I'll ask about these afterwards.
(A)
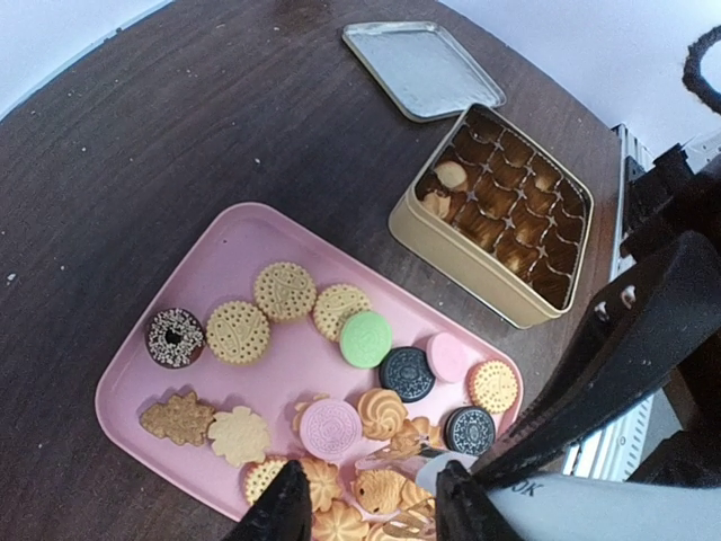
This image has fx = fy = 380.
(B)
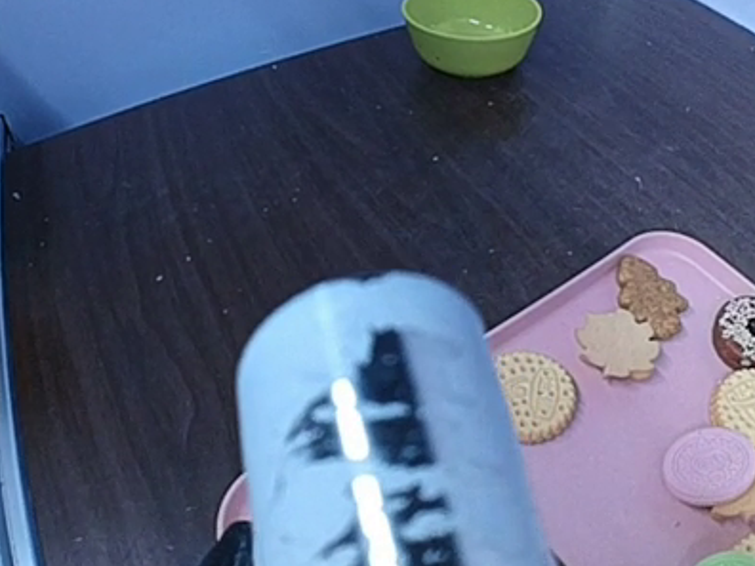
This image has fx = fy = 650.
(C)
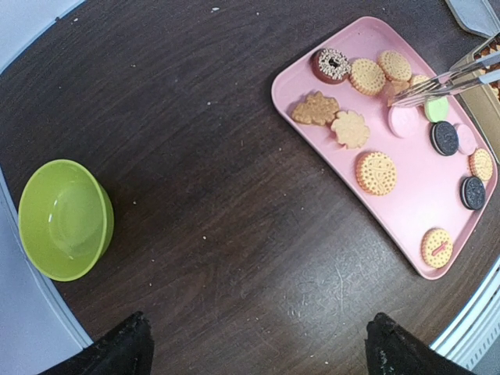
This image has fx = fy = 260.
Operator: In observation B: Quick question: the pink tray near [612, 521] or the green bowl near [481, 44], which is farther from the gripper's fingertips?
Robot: The green bowl
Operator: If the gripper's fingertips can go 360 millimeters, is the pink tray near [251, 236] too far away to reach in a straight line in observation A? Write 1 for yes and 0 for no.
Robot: 0
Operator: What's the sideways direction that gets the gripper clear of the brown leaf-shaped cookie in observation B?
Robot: Left
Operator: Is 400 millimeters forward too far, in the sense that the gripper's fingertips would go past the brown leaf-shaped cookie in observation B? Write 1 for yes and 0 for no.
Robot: 1
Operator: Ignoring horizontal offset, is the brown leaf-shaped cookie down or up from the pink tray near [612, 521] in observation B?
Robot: Up
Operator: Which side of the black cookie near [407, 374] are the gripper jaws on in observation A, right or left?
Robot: Left
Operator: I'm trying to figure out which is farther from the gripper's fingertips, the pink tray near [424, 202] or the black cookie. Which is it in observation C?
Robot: The black cookie
